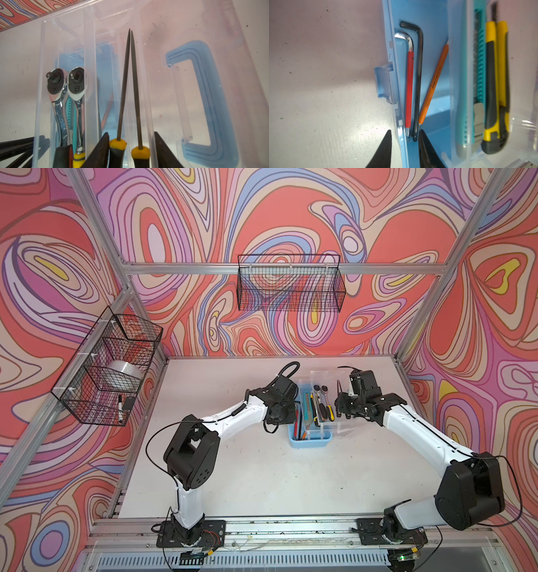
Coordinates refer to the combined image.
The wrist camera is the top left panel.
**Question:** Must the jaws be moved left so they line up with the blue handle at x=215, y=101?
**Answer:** nope

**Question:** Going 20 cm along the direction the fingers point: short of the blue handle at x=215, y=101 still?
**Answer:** nope

